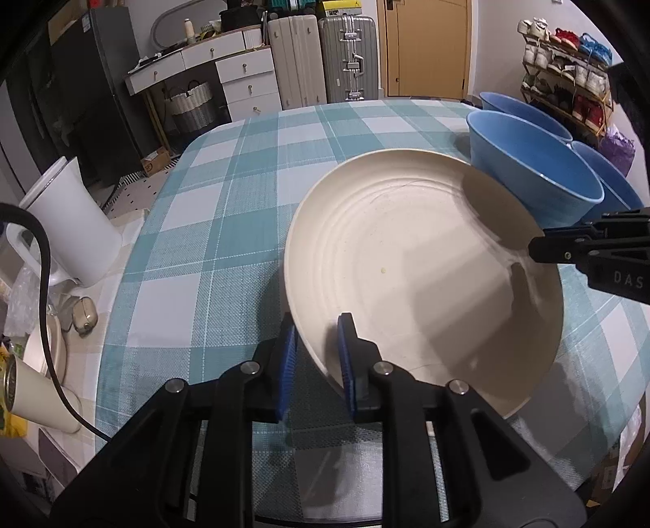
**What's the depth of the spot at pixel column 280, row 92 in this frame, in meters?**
1.776 m

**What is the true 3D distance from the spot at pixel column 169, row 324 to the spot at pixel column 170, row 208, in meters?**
0.214 m

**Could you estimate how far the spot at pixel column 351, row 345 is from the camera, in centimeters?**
9.4 cm

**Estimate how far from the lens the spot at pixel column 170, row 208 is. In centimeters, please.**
34.7 cm

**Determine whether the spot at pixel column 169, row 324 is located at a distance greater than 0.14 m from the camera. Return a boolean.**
true

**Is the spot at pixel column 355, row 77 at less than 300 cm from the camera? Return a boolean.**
true

